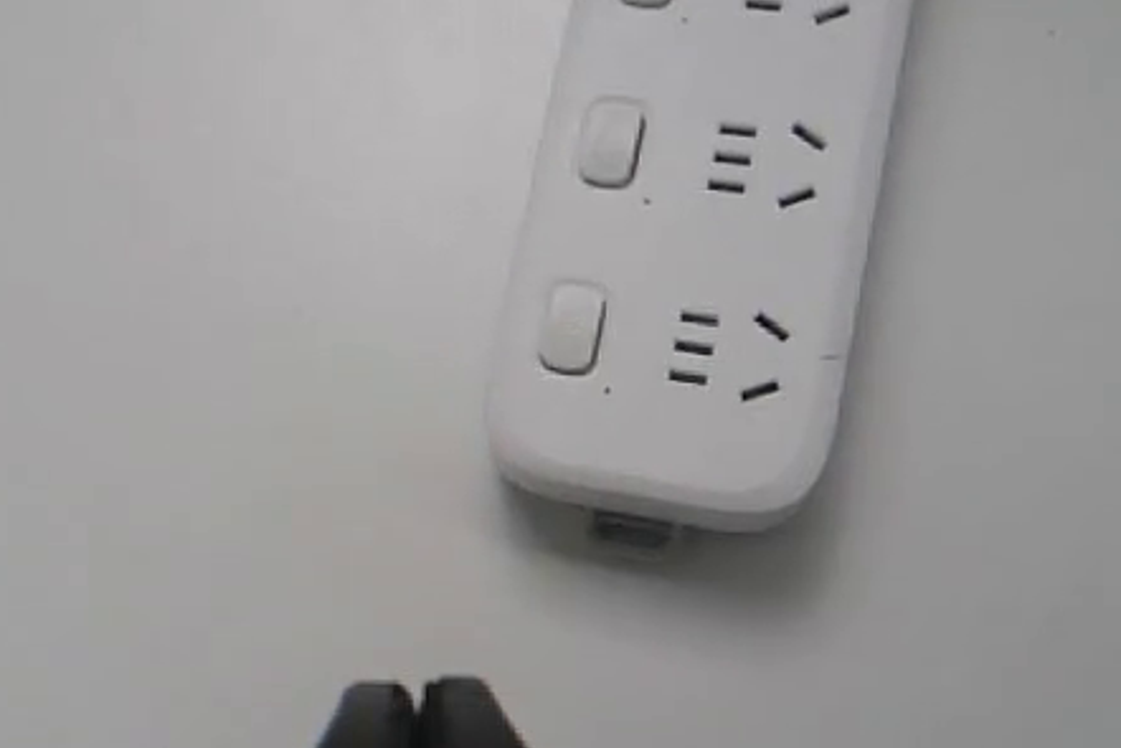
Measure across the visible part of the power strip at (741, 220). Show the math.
Real size: about 6.9 cm
Edges: (534, 184), (866, 243)
Size in pixels = sqrt((866 - 534)^2 + (243 - 184)^2) = 337 px
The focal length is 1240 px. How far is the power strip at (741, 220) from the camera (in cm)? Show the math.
Depth = focal length * real size / size in pixels = 1240 * 6.9 / 337 = 25.4 cm
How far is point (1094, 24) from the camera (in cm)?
27.9
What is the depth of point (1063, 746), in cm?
25.3
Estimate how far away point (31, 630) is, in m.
0.299
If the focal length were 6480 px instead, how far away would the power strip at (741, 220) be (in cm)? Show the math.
Depth = focal length * real size / size in pixels = 6480 * 6.9 / 337 = 132.7 cm
